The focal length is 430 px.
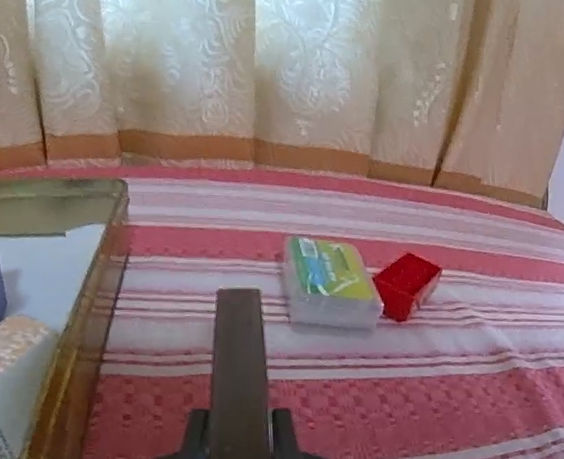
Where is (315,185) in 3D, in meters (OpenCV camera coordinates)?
(0.039, -0.052, 0.495)

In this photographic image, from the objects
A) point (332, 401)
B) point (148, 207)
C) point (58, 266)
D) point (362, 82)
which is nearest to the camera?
point (332, 401)

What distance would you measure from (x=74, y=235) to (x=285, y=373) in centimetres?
18.8

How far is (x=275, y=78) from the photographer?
48.7 cm

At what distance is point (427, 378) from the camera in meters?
0.220

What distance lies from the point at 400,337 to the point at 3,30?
48.4 cm

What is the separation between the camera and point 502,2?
1.503 ft

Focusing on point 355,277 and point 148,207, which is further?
point 148,207

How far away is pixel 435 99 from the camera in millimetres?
533

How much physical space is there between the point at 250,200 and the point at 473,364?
0.862 feet

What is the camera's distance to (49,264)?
25.6 centimetres

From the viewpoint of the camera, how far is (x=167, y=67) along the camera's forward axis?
444 mm

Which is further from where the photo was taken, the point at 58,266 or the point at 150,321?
the point at 58,266

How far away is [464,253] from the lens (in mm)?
399

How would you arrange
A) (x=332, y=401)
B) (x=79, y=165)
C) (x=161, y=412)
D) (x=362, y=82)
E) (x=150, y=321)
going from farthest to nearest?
1. (x=362, y=82)
2. (x=79, y=165)
3. (x=150, y=321)
4. (x=332, y=401)
5. (x=161, y=412)

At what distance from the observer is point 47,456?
9.9 cm

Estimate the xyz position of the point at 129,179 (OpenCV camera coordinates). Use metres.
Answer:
(-0.160, -0.058, 0.436)

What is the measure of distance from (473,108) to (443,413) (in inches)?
18.38

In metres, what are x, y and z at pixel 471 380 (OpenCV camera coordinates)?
(0.115, 0.084, 0.225)

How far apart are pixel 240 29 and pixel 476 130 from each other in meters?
0.349

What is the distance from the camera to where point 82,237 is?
0.947ft

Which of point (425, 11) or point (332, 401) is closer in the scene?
point (332, 401)

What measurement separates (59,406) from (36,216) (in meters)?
0.210
